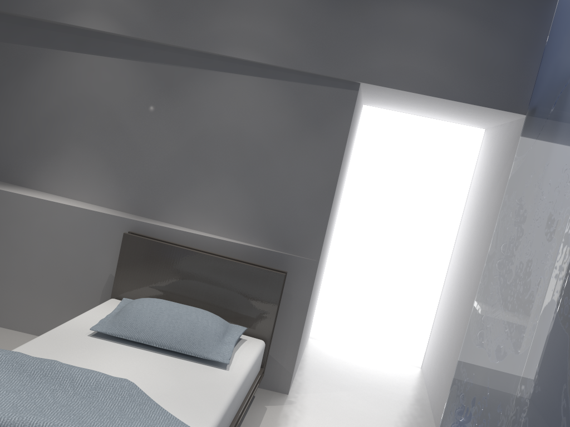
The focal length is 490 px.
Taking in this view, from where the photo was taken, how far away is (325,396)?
10.7 ft

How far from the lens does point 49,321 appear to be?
321cm

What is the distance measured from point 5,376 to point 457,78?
2.64 metres

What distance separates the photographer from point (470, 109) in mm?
2989

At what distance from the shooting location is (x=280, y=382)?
317 centimetres

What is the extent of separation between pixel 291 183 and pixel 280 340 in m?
1.00

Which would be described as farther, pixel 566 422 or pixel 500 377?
pixel 500 377

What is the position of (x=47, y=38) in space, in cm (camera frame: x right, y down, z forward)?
(-155, -114, 322)

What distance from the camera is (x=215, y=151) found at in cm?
310

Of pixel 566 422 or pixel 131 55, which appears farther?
pixel 131 55

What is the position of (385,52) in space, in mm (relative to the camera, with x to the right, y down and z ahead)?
(577, -926, 2836)

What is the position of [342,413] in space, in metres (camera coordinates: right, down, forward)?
(0.36, 1.25, 3.09)

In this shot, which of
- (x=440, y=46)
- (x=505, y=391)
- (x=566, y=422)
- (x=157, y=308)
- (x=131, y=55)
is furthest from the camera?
(x=131, y=55)

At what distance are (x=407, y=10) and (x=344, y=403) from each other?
2.45 metres

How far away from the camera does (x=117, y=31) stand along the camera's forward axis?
9.99 ft

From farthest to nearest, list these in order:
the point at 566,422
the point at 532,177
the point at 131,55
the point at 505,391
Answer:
the point at 131,55 > the point at 532,177 > the point at 505,391 > the point at 566,422

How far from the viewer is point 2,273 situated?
10.5 ft

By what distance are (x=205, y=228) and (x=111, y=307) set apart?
2.40ft

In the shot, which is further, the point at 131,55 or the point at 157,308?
the point at 131,55

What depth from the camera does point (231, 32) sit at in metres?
2.95

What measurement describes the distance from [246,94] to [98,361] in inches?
67.9

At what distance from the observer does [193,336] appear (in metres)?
2.48

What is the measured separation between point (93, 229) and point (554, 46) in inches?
111
